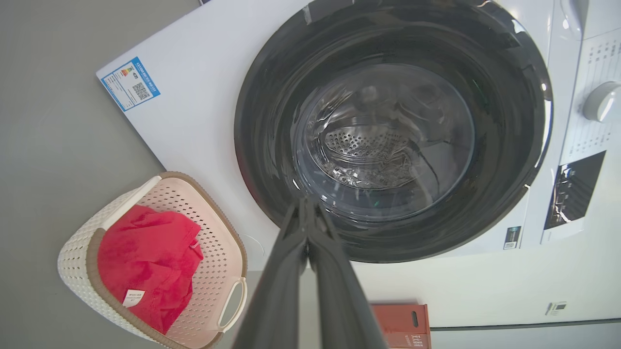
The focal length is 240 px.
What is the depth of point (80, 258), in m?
0.278
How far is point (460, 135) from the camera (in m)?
0.427
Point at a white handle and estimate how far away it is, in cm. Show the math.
Pixel: (141, 192)
Edge pixels: (102, 228), (158, 176)
Size in the image = sqrt((158 - 102)^2 + (228 - 176)^2) = 76 px
True size ≈ 10.8 cm
Distance = focal length * true size / size in the image = 240 * 10.8 / 76 = 34.1 cm
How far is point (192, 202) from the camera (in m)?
0.486
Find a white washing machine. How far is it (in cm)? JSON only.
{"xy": [236, 91], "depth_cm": 39.2}
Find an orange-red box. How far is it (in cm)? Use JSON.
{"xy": [401, 318], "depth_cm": 153.2}
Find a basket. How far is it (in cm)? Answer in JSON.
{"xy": [171, 193], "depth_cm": 46.9}
